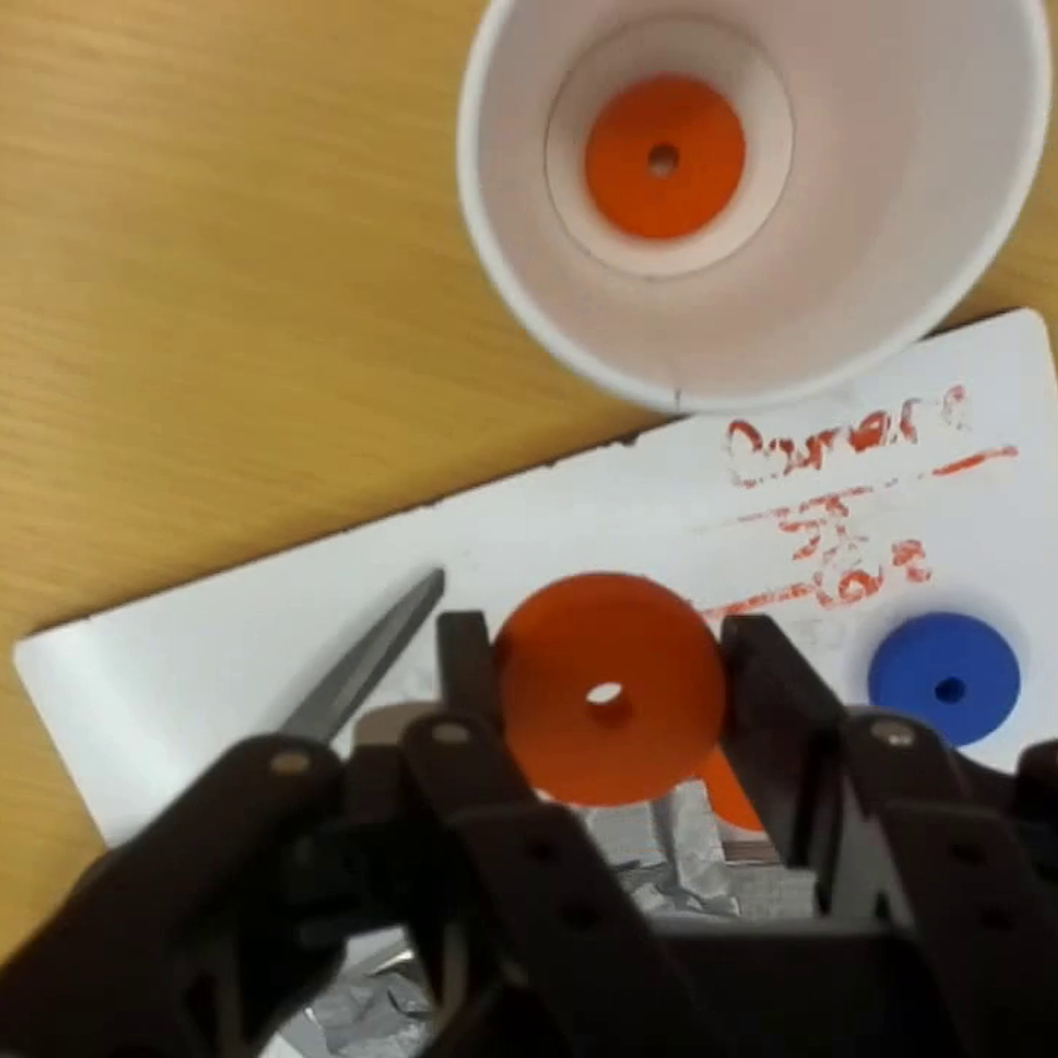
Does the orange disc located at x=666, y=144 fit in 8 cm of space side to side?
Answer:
Yes
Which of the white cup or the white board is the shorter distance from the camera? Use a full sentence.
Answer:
Checking the white cup against the white board, the one with less depth is the white cup.
